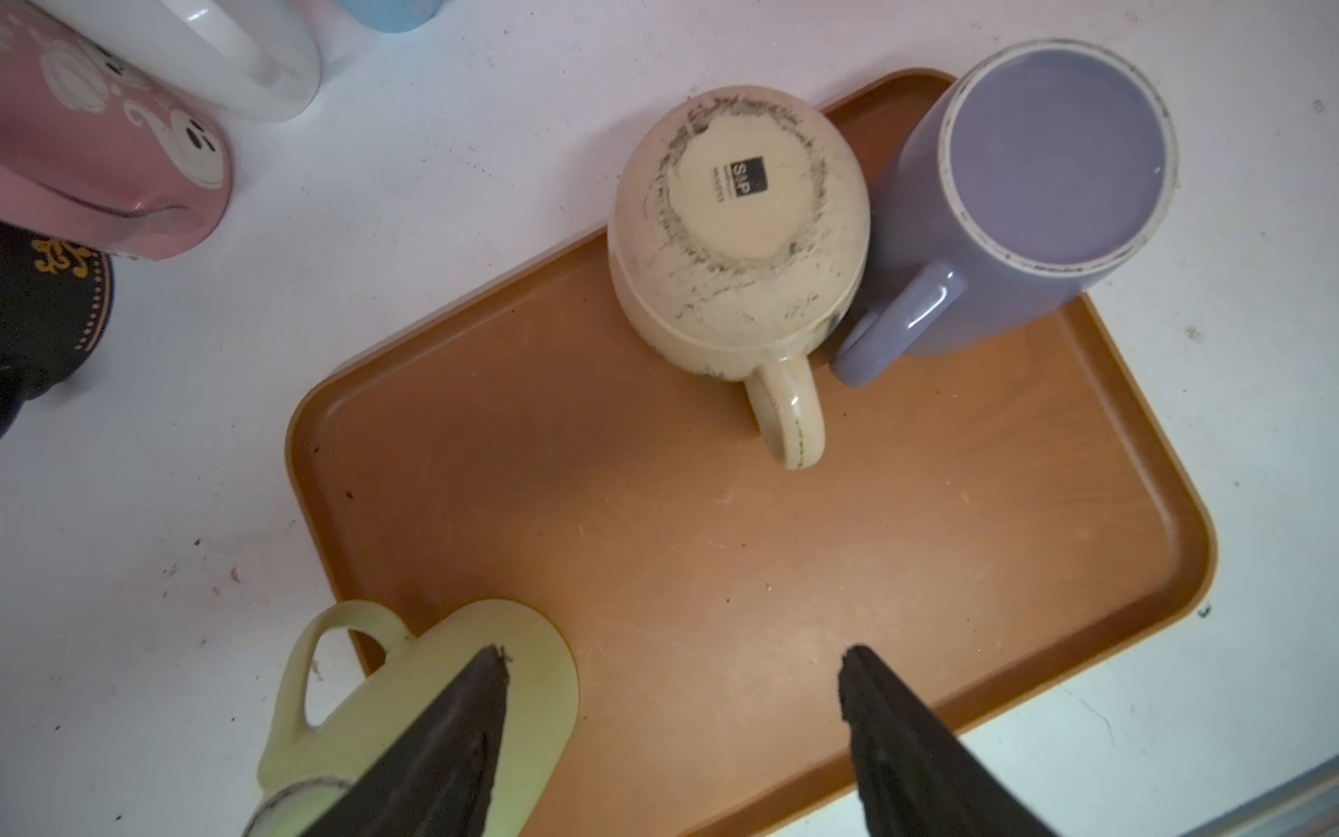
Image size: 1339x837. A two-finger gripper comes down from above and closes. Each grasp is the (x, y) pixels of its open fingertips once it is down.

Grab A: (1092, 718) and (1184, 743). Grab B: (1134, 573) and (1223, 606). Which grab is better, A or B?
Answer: B

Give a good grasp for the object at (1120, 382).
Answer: [[1157, 553], [1224, 576]]

